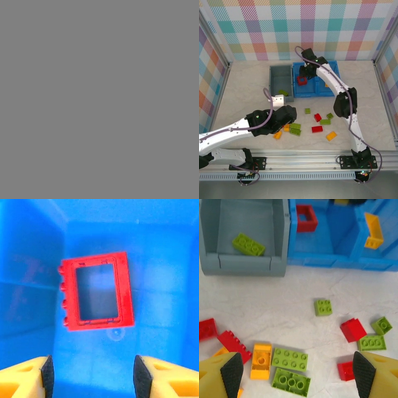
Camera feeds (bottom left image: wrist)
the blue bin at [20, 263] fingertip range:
9.1 cm
